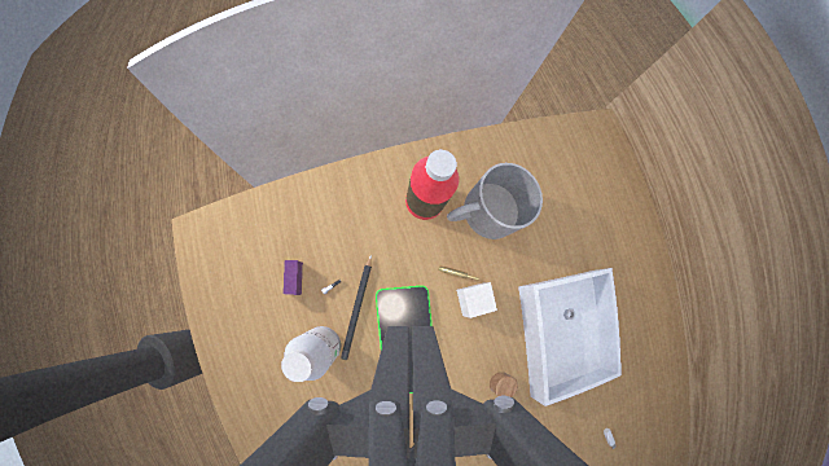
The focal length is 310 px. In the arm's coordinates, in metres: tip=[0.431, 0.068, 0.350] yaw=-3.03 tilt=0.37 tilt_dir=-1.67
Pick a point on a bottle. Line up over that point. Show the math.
Bottle: pixel (311, 354)
Spot straight below the gripper: (391, 304)
Gap right in the image ≈ -0.084 m
Gap up in the image ≈ -0.048 m
Image right, in the arm's axes = (cos(yaw), sin(yaw)) = (cos(-3.03), sin(-3.03)) = (-0.994, -0.111)
Image up, in the arm's axes = (-sin(yaw), cos(yaw)) = (0.111, -0.994)
Move = gap right · image right + gap up · image up = -0.084 · (-0.994, -0.111) + (-0.048) · (0.111, -0.994) = (0.078, 0.057) m
New position = tip + move = (0.431, 0.068) + (0.078, 0.057) = (0.509, 0.125) m
Distance to move = √(0.078² + 0.057²) = 0.097 m
Lined up to begin with (within 0.02 m)? 0.097 ≥ 0.02, so no
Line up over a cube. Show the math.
Cube: pixel (477, 299)
Spot straight below the gripper: (391, 304)
Gap right in the image ≈ 0.107 m
Gap up in the image ≈ 0.005 m
Image right, in the arm's axes = (cos(yaw), sin(yaw)) = (cos(-3.03), sin(-3.03)) = (-0.994, -0.111)
Image up, in the arm's axes = (-sin(yaw), cos(yaw)) = (0.111, -0.994)
Move = gap right · image right + gap up · image up = 0.107 · (-0.994, -0.111) + 0.005 · (0.111, -0.994) = (-0.106, -0.017) m
New position = tip + move = (0.431, 0.068) + (-0.106, -0.017) = (0.325, 0.051) m
Distance to move = √((-0.106)² + (-0.017)²) = 0.107 m
Lined up to begin with (within 0.02 m)? 0.107 ≥ 0.02, so no
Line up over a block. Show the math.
Block: pixel (293, 277)
Spot straight below the gripper: (391, 304)
Gap right in the image ≈ -0.129 m
Gap up in the image ≈ 0.032 m
Image right, in the arm's axes = (cos(yaw), sin(yaw)) = (cos(-3.03), sin(-3.03)) = (-0.994, -0.111)
Image up, in the arm's axes = (-sin(yaw), cos(yaw)) = (0.111, -0.994)
Move = gap right · image right + gap up · image up = -0.129 · (-0.994, -0.111) + 0.032 · (0.111, -0.994) = (0.132, -0.017) m
New position = tip + move = (0.431, 0.068) + (0.132, -0.017) = (0.563, 0.051) m
Distance to move = √(0.132² + (-0.017)²) = 0.133 m
Lined up to begin with (within 0.02 m)? 0.133 ≥ 0.02, so no
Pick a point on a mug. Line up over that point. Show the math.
Mug: pixel (503, 201)
Spot straight below the gripper: (391, 304)
Gap right in the image ≈ 0.164 m
Gap up in the image ≈ 0.147 m
Image right, in the arm's axes = (cos(yaw), sin(yaw)) = (cos(-3.03), sin(-3.03)) = (-0.994, -0.111)
Image up, in the arm's axes = (-sin(yaw), cos(yaw)) = (0.111, -0.994)
Move = gap right · image right + gap up · image up = 0.164 · (-0.994, -0.111) + 0.147 · (0.111, -0.994) = (-0.147, -0.164) m
New position = tip + move = (0.431, 0.068) + (-0.147, -0.164) = (0.284, -0.096) m
Distance to move = √((-0.147)² + (-0.164)²) = 0.220 m
Lined up to begin with (within 0.02 m)? 0.220 ≥ 0.02, so no
